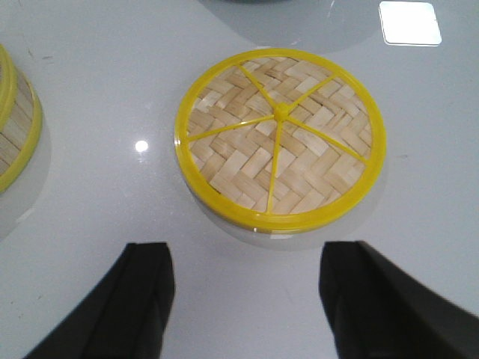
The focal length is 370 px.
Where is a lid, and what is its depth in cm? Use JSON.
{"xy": [280, 134], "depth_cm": 36.0}
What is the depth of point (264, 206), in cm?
34.4
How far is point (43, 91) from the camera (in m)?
0.426
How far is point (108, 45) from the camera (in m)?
0.459
